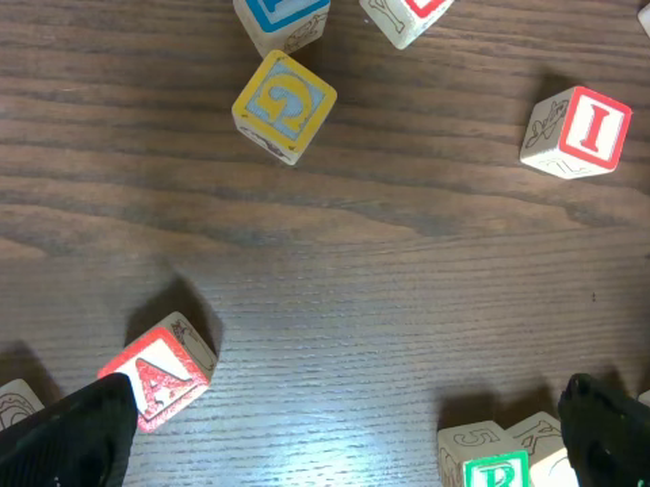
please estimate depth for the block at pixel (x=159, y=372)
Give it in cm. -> 16.4
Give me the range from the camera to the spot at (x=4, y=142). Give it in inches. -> 7.2
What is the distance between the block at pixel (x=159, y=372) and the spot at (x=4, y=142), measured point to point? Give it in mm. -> 114
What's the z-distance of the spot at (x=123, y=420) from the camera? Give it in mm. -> 94
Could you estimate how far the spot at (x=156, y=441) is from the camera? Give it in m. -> 0.195
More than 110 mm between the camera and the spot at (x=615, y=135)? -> Yes
